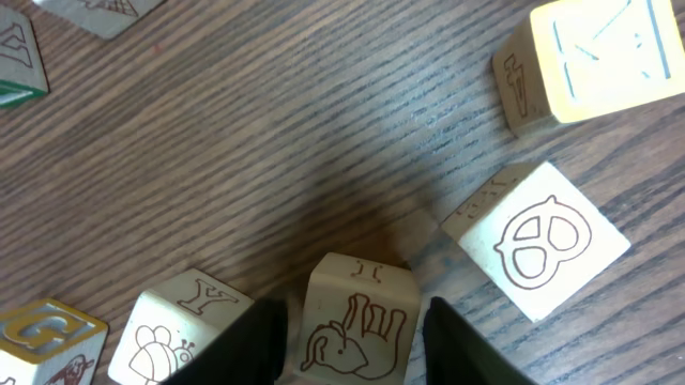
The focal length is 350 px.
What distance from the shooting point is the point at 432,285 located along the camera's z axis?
11.9 centimetres

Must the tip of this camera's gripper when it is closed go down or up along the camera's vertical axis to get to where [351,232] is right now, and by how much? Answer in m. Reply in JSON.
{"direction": "up", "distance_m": 0.020}

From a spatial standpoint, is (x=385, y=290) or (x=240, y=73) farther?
(x=240, y=73)

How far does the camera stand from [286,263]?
0.411ft

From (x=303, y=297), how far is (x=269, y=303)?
0.041m

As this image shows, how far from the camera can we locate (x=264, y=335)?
7.7 cm

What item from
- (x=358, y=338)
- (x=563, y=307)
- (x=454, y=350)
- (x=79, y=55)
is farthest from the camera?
(x=79, y=55)

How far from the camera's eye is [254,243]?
0.416 feet

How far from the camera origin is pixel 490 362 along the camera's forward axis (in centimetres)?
6.0

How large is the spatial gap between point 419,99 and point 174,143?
0.296 feet

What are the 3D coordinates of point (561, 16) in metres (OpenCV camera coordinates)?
(0.052, -0.042, 0.082)

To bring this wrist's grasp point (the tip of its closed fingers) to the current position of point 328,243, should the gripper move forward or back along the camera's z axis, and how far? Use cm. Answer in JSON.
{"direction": "forward", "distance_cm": 2.8}

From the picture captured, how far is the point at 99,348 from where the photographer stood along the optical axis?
5.27 inches

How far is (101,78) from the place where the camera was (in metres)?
0.132

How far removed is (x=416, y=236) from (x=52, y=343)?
0.130 m

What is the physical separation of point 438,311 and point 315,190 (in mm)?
60

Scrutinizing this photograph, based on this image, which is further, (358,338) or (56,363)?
(56,363)

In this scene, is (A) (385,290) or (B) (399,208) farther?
(B) (399,208)

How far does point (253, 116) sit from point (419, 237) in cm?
7.3

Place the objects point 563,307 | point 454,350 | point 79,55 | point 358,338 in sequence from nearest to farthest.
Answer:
point 454,350
point 358,338
point 563,307
point 79,55

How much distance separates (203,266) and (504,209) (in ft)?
0.344

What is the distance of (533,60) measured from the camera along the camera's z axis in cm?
8.5

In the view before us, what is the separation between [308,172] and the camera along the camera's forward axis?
0.123 m

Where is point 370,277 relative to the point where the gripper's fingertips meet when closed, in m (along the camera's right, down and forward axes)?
(0.009, -0.010, 0.004)

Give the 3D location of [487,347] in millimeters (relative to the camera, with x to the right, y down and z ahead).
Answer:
(27, 29, 66)

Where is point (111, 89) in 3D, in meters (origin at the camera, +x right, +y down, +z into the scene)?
(-0.089, -0.040, 0.132)

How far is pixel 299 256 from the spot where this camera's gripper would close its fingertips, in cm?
3.5
